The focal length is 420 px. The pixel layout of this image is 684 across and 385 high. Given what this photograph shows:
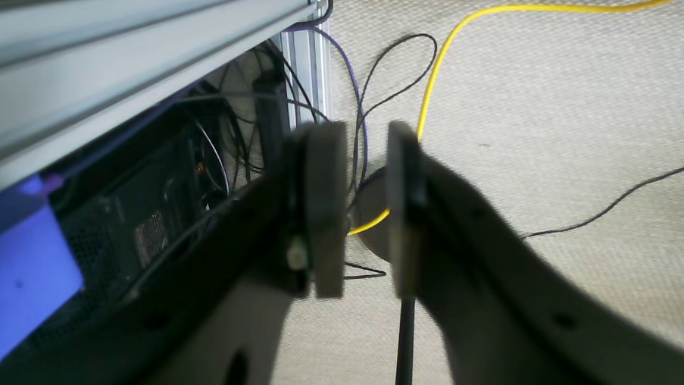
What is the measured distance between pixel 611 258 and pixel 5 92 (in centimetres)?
86.3

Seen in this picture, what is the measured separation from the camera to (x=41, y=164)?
0.589 feet

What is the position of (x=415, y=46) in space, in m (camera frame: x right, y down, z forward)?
(0.111, -0.219, 0.608)

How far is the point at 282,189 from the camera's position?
0.310 feet

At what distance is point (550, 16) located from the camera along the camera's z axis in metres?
0.551

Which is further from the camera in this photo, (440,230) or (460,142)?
(460,142)

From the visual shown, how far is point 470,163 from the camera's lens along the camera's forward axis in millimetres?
693

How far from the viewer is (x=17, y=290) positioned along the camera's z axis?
152mm

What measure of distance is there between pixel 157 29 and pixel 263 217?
0.207 m

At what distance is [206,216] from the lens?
2.390 ft

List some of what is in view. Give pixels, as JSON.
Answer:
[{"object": "yellow cable", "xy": [560, 7]}]

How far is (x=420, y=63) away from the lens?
0.619m

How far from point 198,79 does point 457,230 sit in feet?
0.859

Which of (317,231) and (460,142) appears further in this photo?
(460,142)

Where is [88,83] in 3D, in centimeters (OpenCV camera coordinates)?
(-12.0, -5.2, 20.1)

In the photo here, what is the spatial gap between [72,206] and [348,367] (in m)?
0.776

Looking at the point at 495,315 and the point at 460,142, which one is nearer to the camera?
the point at 495,315

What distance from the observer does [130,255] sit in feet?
1.834
